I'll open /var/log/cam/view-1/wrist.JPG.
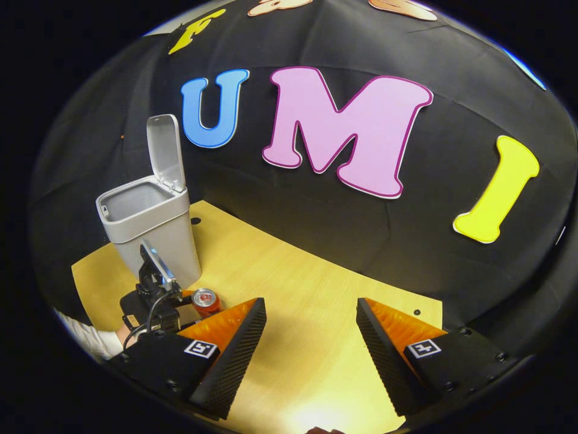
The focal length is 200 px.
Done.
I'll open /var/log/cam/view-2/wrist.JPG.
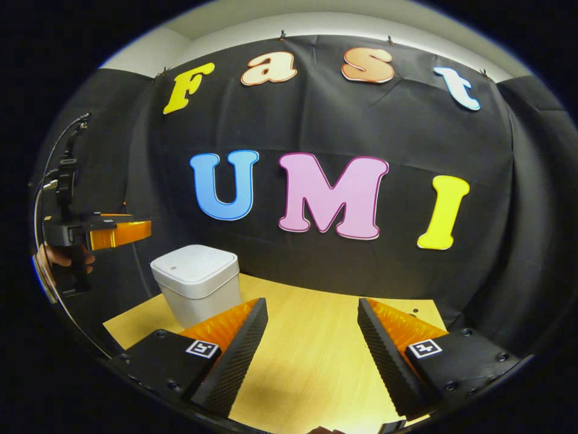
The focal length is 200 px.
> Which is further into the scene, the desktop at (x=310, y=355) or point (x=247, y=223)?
point (x=247, y=223)
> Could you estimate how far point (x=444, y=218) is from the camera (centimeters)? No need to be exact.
49cm
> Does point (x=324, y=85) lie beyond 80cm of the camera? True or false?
false
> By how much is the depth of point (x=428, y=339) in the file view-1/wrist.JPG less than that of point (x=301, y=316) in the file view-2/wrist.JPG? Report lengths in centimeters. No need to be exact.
57cm
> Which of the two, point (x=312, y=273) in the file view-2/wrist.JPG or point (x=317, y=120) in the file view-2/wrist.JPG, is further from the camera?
point (x=312, y=273) in the file view-2/wrist.JPG
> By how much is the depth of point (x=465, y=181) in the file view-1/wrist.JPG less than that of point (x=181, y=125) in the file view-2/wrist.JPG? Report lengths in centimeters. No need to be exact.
46cm
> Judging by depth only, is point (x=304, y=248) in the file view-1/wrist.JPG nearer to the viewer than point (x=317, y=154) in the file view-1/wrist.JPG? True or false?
false
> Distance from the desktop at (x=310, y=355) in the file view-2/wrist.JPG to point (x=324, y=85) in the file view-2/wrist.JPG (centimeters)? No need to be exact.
97cm
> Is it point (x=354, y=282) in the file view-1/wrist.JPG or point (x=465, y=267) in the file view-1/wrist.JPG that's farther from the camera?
point (x=354, y=282) in the file view-1/wrist.JPG
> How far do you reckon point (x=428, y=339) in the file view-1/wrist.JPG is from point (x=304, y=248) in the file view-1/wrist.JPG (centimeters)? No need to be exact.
59cm
